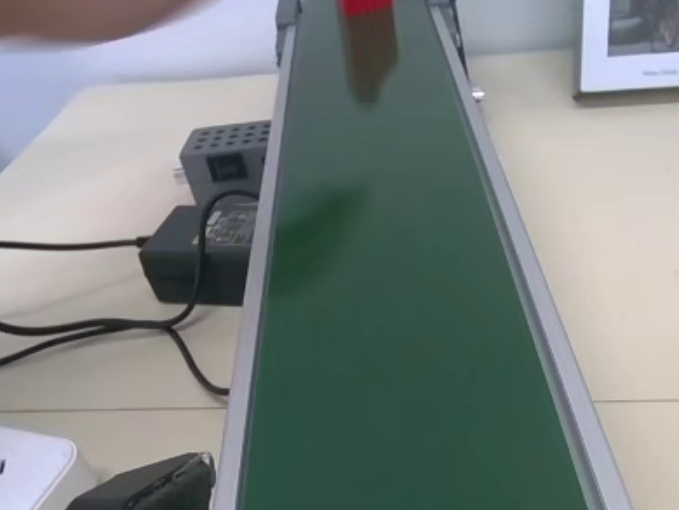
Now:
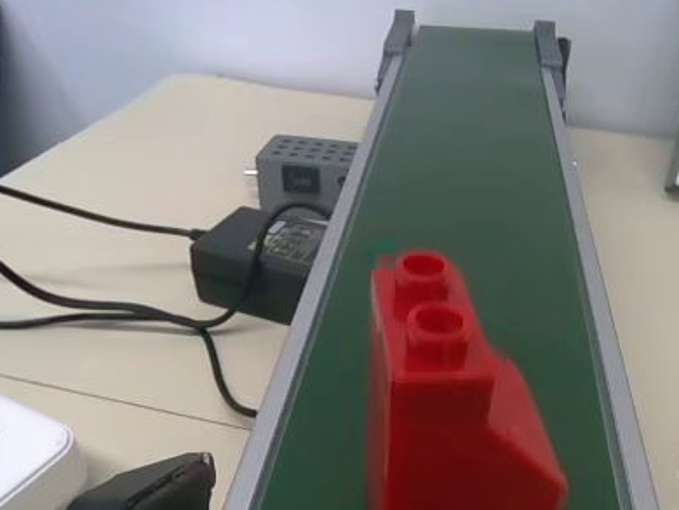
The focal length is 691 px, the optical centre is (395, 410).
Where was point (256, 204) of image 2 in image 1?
[190, 200]
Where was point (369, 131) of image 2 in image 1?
[279, 107]
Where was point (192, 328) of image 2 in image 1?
[158, 328]
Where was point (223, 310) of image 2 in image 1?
[183, 306]
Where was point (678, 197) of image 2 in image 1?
[586, 103]
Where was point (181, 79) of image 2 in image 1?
[90, 93]
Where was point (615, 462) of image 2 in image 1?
[538, 355]
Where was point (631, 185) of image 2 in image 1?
[540, 101]
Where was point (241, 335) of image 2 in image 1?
[202, 323]
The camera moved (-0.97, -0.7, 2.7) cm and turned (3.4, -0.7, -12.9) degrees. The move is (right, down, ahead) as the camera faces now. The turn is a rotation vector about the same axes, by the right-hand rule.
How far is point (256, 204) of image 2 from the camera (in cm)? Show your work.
Match in image 1: (190, 200)
Lens distortion: small
Corrected for the turn = (190, 200) rotated by (-3.4, 0.7, 12.9) degrees = (249, 206)
Parallax in x = 249 - 256 = -7 px, too small to triangulate
Depth ≈ 44.6 cm
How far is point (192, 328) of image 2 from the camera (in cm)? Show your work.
Match in image 1: (158, 328)
Lens distortion: small
Corrected for the turn = (158, 328) rotated by (-3.4, 0.7, 12.9) degrees = (188, 320)
Parallax in y = 320 - 328 = -8 px, too small to triangulate
Depth ≈ 33.4 cm
